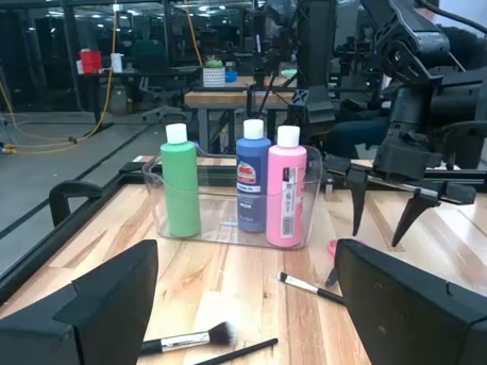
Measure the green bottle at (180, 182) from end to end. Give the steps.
Physical span ≈ 16.5 cm
Endpoints: (176, 123), (185, 236)
Span in the image = √((185 - 176)² + (236 - 123)²) = 113 px
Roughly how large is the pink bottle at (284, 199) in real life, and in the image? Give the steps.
Physical span ≈ 16.5 cm
Endpoints: (283, 246), (288, 126)
Span in the image = √((288 - 283)² + (246 - 126)²) = 120 px
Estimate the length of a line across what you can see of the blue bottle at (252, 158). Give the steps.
Physical span ≈ 15.4 cm
Endpoints: (247, 230), (256, 119)
Span in the image = √((256 - 247)² + (230 - 119)²) = 111 px
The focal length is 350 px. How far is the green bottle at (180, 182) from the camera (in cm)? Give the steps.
Depth = focal length · physical span / span in the image = 350 · 16.5 / 113 = 51.1 cm
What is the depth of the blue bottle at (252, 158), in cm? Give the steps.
Depth = focal length · physical span / span in the image = 350 · 15.4 / 111 = 48.6 cm
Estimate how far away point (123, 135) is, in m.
4.219
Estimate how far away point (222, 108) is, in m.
1.839
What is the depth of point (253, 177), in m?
0.463
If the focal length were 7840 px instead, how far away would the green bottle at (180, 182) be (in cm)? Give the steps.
Depth = focal length · physical span / span in the image = 7840 · 16.5 / 113 = 1144.8 cm
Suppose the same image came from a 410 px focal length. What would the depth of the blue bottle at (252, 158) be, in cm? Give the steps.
Depth = focal length · physical span / span in the image = 410 · 15.4 / 111 = 56.9 cm
